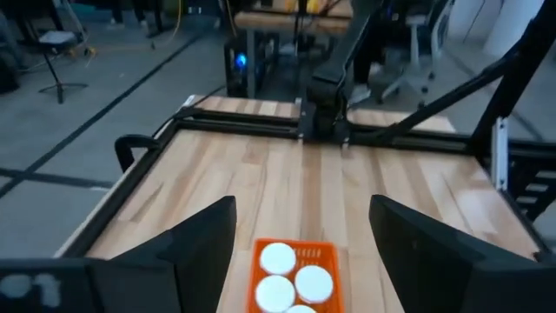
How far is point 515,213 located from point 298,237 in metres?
0.420

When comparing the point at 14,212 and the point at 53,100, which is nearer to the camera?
the point at 14,212

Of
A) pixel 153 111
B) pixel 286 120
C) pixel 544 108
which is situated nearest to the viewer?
pixel 286 120

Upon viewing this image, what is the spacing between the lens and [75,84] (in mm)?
2808

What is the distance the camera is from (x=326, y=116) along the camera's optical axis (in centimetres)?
65.4

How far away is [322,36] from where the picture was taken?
67.51 inches

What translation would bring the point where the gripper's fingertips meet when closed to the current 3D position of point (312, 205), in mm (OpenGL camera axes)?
(50, -68, -414)

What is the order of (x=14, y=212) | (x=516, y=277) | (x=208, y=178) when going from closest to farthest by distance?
(x=516, y=277) < (x=208, y=178) < (x=14, y=212)

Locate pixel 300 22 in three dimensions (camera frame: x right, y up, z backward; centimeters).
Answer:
(12.5, 84.3, -172.9)

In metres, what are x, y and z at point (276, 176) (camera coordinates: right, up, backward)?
(-0.007, -0.036, -0.587)

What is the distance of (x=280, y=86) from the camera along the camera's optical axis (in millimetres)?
2734

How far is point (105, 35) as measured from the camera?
4185 mm

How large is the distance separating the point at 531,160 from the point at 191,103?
86.4cm

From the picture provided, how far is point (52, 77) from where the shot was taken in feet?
9.594

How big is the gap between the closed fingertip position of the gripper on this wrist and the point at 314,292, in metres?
0.254

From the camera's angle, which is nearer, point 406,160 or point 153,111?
point 406,160

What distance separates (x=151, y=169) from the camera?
58.6 cm

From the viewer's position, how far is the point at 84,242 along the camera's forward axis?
0.427 meters

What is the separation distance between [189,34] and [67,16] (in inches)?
67.70

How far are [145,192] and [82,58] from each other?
3.792 m

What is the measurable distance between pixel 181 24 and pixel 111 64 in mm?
1986

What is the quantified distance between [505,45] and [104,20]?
236.63 inches

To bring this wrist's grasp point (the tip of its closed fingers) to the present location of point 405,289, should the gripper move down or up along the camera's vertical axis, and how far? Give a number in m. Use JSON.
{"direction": "down", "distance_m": 0.019}

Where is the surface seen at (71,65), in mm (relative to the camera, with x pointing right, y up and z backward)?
(-2393, 1071, -3196)

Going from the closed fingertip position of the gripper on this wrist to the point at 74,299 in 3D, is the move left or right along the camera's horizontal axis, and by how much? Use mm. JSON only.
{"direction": "left", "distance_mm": 37}

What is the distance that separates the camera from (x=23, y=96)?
2.574 metres
